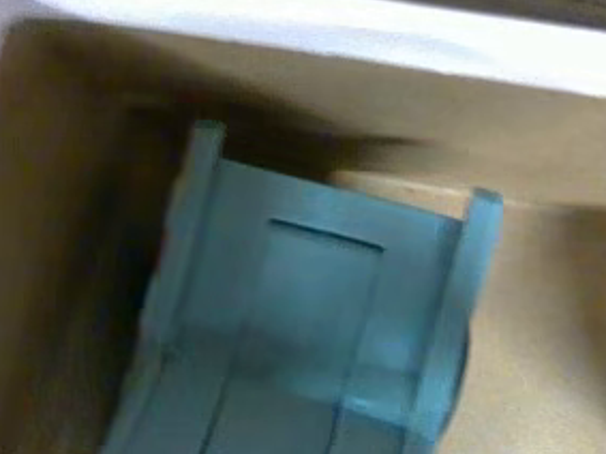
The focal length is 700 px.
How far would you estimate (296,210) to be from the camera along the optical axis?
11.3 centimetres

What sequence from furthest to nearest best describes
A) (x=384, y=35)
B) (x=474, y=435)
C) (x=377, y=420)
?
(x=474, y=435)
(x=377, y=420)
(x=384, y=35)

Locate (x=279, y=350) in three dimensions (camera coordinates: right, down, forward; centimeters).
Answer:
(-0.4, 2.0, 11.0)

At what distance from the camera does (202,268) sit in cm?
11.1

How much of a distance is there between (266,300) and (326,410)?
2.0 centimetres

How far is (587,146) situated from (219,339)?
0.063 metres

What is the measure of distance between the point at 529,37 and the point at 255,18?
0.094 feet

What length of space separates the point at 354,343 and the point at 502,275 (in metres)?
0.069

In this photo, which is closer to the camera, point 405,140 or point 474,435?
point 405,140

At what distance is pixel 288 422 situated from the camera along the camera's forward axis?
0.106 meters

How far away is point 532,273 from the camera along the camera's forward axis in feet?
0.543

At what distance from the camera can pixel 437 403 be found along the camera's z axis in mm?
107

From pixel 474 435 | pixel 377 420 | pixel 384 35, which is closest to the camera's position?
pixel 384 35

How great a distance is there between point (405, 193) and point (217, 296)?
7.1 centimetres

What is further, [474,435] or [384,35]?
[474,435]

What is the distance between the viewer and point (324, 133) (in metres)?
0.136

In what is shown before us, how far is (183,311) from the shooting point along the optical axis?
0.359 feet

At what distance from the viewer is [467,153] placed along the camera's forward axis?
12.5 centimetres

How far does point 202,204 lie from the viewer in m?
0.112

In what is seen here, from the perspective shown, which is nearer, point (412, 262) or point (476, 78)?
point (476, 78)

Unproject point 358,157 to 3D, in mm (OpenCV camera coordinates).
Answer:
(12, -15, 151)

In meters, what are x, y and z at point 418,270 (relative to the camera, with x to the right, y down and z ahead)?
(0.018, 0.007, 0.111)

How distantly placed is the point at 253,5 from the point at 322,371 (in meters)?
0.058
